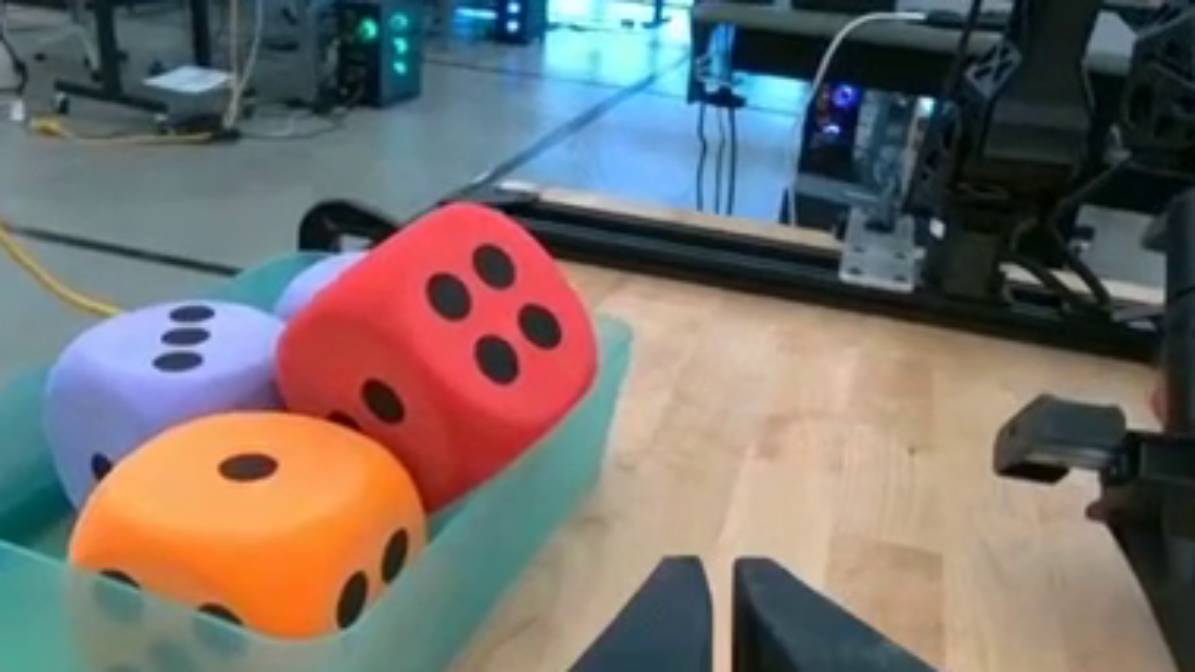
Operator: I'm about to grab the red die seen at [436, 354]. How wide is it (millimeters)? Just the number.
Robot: 88
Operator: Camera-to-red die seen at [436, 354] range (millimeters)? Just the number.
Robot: 314
